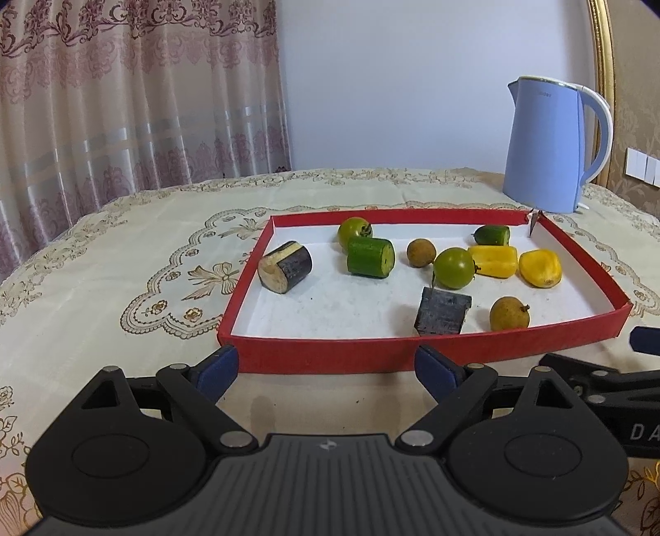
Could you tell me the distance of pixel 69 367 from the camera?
18.0 cm

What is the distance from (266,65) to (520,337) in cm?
138.0

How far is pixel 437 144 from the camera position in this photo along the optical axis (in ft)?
3.50

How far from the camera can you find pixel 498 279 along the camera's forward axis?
0.841ft

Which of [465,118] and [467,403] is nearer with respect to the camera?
[467,403]

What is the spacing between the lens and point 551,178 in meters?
0.39

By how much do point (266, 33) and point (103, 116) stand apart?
80.1 centimetres

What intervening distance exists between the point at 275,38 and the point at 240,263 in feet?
4.12

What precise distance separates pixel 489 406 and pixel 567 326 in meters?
0.13

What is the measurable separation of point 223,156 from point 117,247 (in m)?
0.83

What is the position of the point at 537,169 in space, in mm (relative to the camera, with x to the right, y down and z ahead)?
(346, -172, 402)

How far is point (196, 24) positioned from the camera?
72.0cm

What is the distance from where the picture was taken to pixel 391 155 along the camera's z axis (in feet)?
3.81

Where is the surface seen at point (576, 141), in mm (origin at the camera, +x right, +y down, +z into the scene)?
(414, -219, 350)

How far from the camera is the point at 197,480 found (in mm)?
45

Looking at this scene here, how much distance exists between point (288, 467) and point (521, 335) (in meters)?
0.16

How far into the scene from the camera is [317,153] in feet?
4.19

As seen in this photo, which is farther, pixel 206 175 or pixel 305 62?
pixel 305 62

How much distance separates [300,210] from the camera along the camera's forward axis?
0.43 metres

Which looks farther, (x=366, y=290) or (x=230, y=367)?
(x=366, y=290)

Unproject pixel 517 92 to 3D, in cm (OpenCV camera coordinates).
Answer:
(33.3, -31.8, 39.8)

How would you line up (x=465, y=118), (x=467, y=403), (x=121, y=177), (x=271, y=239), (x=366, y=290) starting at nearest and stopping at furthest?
(x=467, y=403) → (x=366, y=290) → (x=271, y=239) → (x=121, y=177) → (x=465, y=118)

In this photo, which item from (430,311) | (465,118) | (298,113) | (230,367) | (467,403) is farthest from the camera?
(298,113)
